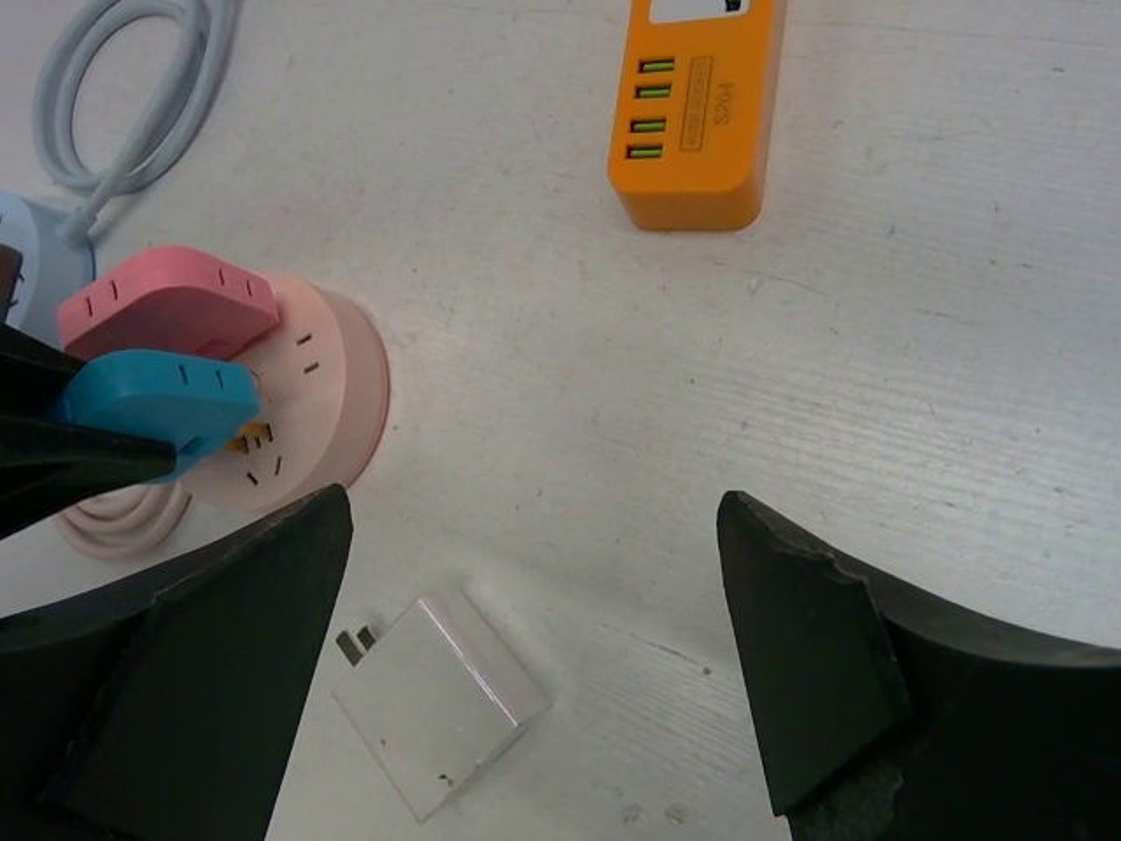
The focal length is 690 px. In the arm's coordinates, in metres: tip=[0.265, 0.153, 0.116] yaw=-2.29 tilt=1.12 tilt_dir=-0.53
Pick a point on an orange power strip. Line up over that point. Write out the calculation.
Orange power strip: at (687, 167)
Where the gripper would land: (647, 530)
Gap right in the picture ≈ 0.025 m
Gap up in the picture ≈ 0.116 m
Picture right, in the arm's axes = (cos(yaw), sin(yaw)) = (cos(-2.29), sin(-2.29)) = (-0.659, -0.752)
Picture up, in the arm's axes = (-sin(yaw), cos(yaw)) = (0.752, -0.659)
Move = gap right × picture right + gap up × picture up = 0.025 × (-0.659, -0.752) + 0.116 × (0.752, -0.659) = (0.071, -0.095) m
Target = tip + move = (0.265, 0.153) + (0.071, -0.095) = (0.336, 0.058) m
Distance to move = √(0.071² + (-0.095)²) = 0.119 m
Already lined up (within 0.02 m)? 0.119 ≥ 0.02, so no
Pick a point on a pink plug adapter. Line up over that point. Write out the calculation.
Pink plug adapter: at (172, 298)
Where the gripper would land: (647, 530)
Gap right in the picture ≈ -0.142 m
Gap up in the picture ≈ 0.076 m
Picture right, in the arm's axes = (cos(yaw), sin(yaw)) = (cos(-2.29), sin(-2.29)) = (-0.659, -0.752)
Picture up, in the arm's axes = (-sin(yaw), cos(yaw)) = (0.752, -0.659)
Move = gap right × picture right + gap up × picture up = -0.142 × (-0.659, -0.752) + 0.076 × (0.752, -0.659) = (0.151, 0.057) m
Target = tip + move = (0.265, 0.153) + (0.151, 0.057) = (0.416, 0.210) m
Distance to move = √(0.151² + 0.057²) = 0.161 m
Already lined up (within 0.02 m)? 0.161 ≥ 0.02, so no
